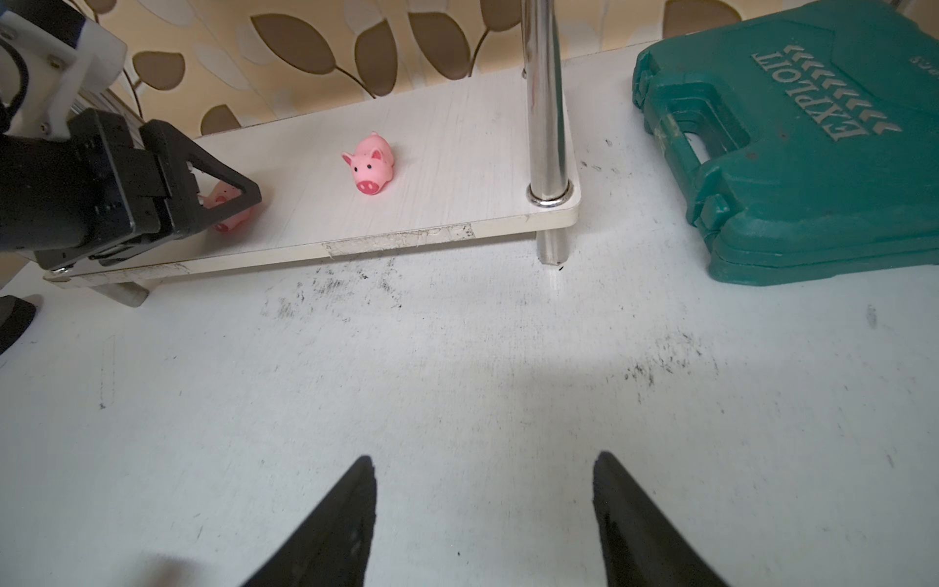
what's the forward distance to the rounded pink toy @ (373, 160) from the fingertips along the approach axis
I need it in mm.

The rounded pink toy @ (373, 160): 221 millimetres.

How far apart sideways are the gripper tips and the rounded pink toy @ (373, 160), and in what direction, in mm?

My estimate is 87 millimetres left.

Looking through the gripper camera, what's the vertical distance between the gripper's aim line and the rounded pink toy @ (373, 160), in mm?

Should be 55 millimetres up.

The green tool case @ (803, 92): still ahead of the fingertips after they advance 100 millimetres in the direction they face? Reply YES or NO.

YES

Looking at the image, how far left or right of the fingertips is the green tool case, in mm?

Best guess: 228 millimetres right.

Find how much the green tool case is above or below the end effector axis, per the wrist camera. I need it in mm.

Target offset 100 millimetres up.

